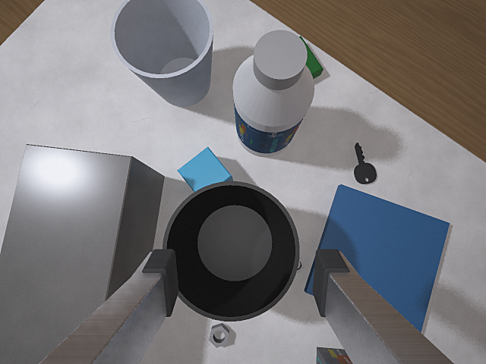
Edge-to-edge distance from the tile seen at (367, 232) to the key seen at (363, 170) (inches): 0.4
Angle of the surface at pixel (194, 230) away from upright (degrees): 11
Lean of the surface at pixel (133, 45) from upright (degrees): 9
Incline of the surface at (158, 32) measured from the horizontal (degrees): 81
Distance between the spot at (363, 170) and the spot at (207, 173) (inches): 5.9
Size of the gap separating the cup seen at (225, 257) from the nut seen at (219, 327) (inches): 1.4
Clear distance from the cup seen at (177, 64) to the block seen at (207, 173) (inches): 2.0
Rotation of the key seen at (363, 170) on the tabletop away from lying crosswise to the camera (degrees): 79
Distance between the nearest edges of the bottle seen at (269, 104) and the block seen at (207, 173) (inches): 1.1
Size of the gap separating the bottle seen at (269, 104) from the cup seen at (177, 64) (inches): 1.2
